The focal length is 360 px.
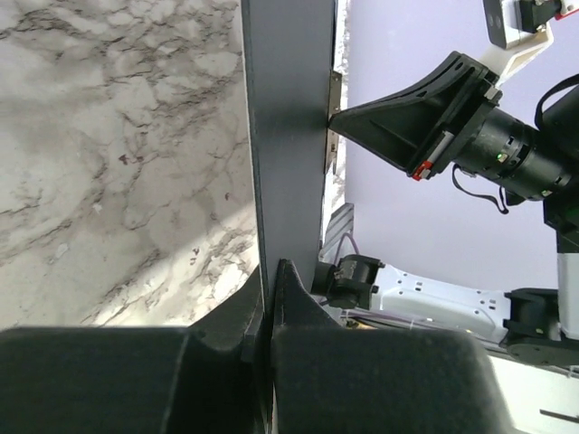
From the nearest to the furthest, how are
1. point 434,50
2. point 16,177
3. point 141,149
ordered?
point 16,177 → point 141,149 → point 434,50

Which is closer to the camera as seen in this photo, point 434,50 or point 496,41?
point 496,41

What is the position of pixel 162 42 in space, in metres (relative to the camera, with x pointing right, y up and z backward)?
(-0.115, 0.157, -0.310)

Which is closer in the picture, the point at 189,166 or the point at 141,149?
the point at 141,149

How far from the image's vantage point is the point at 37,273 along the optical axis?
9.71 inches

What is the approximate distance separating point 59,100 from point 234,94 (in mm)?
210

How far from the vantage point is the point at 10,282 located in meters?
0.232

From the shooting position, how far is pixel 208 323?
8.2 cm

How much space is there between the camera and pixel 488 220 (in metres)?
0.759

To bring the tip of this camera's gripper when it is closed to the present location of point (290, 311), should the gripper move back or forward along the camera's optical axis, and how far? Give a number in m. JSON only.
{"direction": "back", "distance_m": 0.060}

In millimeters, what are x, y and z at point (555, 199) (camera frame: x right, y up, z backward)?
(233, 20, -312)

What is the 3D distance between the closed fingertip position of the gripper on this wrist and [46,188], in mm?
195

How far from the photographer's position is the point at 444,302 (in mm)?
523

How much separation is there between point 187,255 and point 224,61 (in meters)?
0.218

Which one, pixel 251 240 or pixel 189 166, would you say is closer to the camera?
pixel 189 166

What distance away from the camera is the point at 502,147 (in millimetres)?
293

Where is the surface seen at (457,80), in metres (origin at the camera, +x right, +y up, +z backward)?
(0.129, 0.110, -0.275)

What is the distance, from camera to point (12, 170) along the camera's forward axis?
22.4 centimetres

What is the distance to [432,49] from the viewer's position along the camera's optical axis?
70.0cm

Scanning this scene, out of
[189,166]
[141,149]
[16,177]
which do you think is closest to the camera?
[16,177]

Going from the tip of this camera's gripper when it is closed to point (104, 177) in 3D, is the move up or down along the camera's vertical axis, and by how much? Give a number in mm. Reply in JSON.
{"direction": "up", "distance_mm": 54}

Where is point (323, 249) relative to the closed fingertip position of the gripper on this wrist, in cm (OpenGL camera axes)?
(7.2, -4.0, -60.7)

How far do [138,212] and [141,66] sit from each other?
0.124 meters

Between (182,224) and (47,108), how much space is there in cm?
16.2

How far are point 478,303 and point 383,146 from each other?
32.9cm

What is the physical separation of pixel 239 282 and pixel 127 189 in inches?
8.93

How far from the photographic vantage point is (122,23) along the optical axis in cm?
27.4
